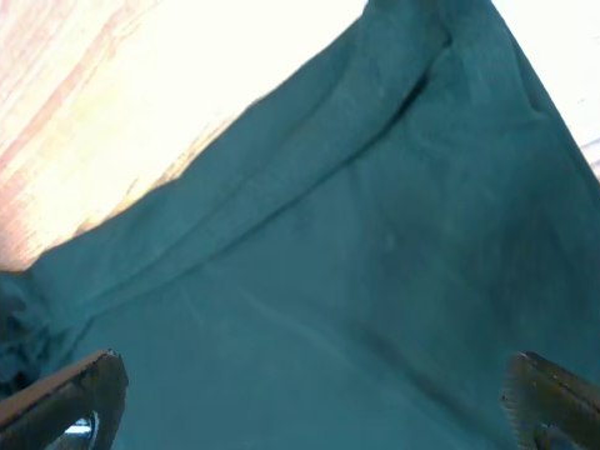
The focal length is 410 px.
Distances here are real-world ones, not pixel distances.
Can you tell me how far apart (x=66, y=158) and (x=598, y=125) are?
1.164 feet

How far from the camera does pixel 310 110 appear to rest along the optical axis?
0.774ft

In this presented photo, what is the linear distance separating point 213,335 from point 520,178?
0.732ft

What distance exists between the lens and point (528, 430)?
0.085 m

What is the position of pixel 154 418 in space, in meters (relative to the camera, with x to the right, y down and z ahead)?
(-0.119, 0.158, 0.335)

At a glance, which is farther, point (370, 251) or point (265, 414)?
point (265, 414)

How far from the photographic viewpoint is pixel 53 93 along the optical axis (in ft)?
1.053

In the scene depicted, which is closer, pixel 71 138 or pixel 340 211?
pixel 340 211

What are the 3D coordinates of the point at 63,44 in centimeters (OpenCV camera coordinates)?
(-17.8, -13.6, 30.8)

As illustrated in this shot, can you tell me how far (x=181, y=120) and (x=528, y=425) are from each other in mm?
257

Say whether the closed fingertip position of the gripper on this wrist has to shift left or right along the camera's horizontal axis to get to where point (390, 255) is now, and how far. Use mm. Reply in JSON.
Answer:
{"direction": "right", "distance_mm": 49}

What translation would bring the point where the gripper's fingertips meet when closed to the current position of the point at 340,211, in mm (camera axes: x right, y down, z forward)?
(21, -42, 143)

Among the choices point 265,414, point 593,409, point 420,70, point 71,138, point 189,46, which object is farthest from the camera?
point 71,138

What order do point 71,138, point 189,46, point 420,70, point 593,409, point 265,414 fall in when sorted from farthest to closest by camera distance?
point 71,138
point 265,414
point 189,46
point 420,70
point 593,409

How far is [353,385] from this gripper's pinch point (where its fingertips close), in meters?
0.175

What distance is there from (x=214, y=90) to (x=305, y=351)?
179mm

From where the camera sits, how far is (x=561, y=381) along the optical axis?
74 millimetres

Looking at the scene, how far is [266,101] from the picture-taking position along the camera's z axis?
0.247m

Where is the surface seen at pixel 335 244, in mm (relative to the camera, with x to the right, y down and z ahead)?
(22, 12, 243)

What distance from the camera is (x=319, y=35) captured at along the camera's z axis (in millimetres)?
226

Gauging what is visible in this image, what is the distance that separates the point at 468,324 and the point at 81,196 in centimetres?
29.8

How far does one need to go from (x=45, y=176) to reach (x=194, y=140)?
0.157 metres

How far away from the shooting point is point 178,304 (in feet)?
0.996

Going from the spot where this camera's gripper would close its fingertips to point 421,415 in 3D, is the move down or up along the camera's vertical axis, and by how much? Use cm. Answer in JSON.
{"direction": "down", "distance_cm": 7.9}

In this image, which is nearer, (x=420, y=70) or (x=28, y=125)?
(x=420, y=70)

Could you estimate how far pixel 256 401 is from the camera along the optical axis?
288 millimetres

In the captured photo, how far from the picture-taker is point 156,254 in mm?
305
